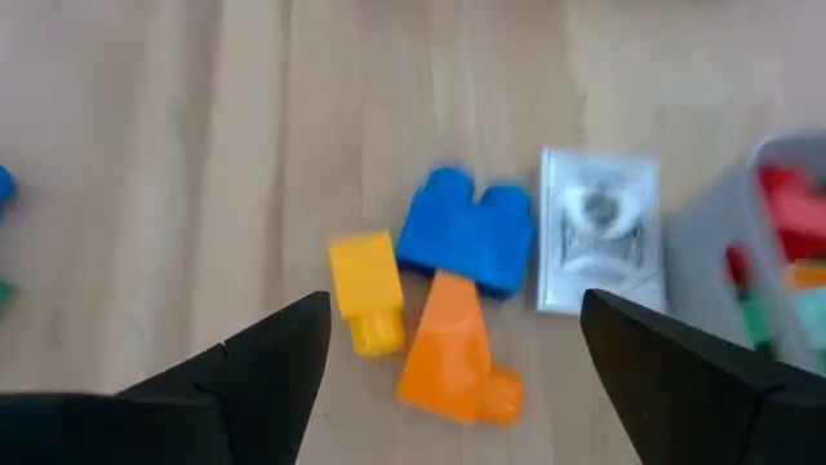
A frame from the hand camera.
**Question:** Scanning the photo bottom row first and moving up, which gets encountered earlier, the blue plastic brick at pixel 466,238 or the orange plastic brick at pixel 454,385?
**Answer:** The orange plastic brick.

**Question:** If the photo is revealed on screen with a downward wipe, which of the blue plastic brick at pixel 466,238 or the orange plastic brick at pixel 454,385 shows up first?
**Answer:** The blue plastic brick.

